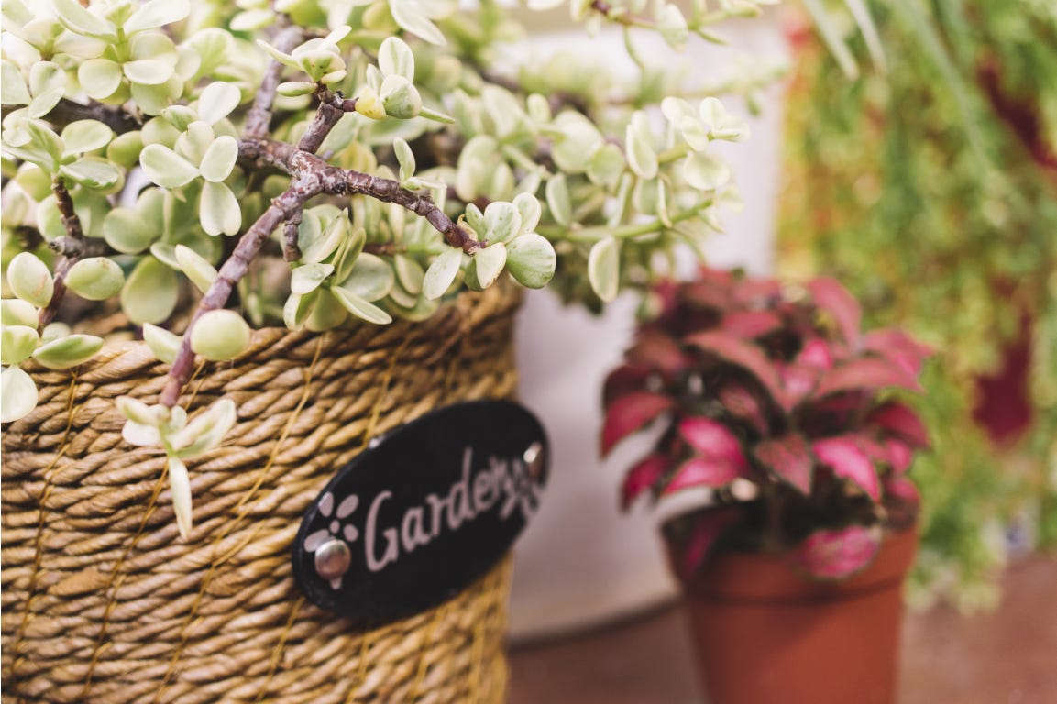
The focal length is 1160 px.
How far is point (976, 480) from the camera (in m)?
0.647
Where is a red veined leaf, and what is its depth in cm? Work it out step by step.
Location: (865, 378)
Edge pixels: (820, 381), (916, 379)
Span in the image = sqrt((916 - 820)^2 + (381 - 379)^2) = 96 px
Real span ≈ 3.6 cm
Distance = focal length * real span / span in the image = 1160 * 3.6 / 96 = 43.5 cm
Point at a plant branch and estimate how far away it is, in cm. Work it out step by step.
Location: (67, 250)
Edge pixels: (46, 325), (61, 177)
Span in the image = sqrt((61 - 46)^2 + (325 - 177)^2) = 149 px
Real span ≈ 4.6 cm
Distance = focal length * real span / span in the image = 1160 * 4.6 / 149 = 35.8 cm
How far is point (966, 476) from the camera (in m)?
0.647
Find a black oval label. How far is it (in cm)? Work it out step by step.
Location: (422, 511)
Edge pixels: (308, 595), (540, 426)
Span in the image = sqrt((540 - 308)^2 + (595 - 426)^2) = 287 px
Real span ≈ 9.6 cm
Distance = focal length * real span / span in the image = 1160 * 9.6 / 287 = 38.8 cm
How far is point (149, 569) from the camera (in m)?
0.354
